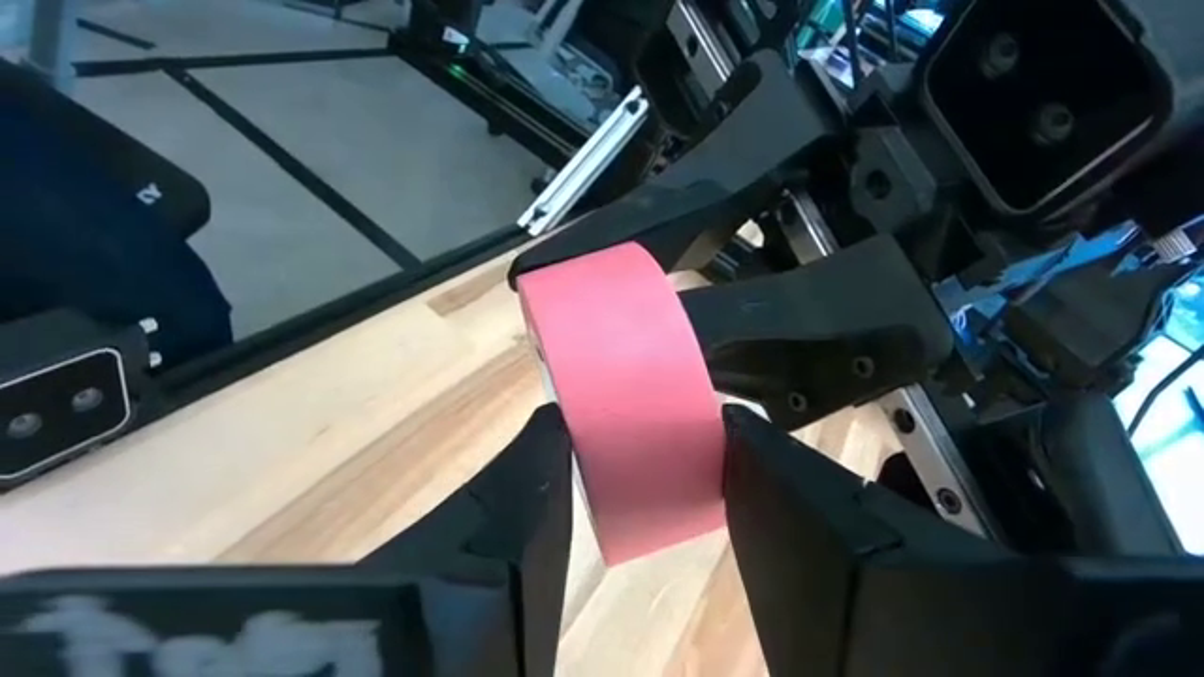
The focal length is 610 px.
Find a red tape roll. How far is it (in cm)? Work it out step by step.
Position in the image: (608, 322)
Opposite edges: (588, 255), (680, 540)
Apparent size = √((680 - 588)² + (540 - 255)²) = 299 px
Real size ≈ 5.4 cm
Depth = focal length · real size / apparent size = 610 · 5.4 / 299 = 11.0 cm
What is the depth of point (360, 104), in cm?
227.7
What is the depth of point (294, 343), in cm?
31.1
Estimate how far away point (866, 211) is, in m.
0.146
